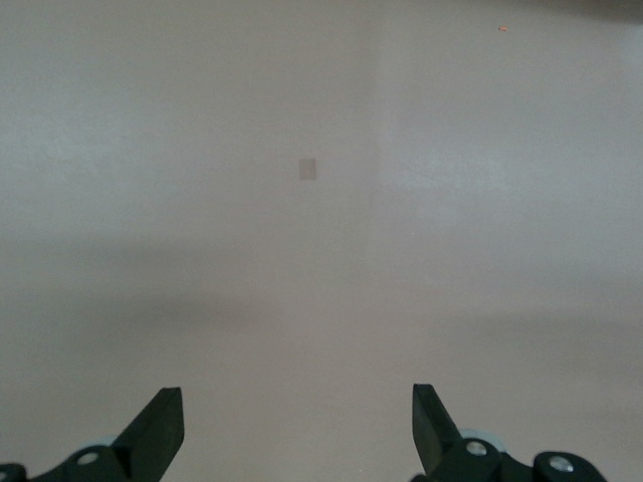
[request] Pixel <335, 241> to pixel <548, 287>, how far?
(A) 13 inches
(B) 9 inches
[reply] A
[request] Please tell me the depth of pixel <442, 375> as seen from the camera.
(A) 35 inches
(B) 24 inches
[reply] B
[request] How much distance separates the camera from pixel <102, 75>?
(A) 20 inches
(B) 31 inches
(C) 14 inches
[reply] A
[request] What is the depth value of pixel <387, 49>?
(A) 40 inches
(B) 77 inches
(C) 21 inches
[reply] C
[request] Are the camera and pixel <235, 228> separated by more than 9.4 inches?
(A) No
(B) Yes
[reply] B
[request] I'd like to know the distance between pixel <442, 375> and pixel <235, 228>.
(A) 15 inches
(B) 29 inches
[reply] A
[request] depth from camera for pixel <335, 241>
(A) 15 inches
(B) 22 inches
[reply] B
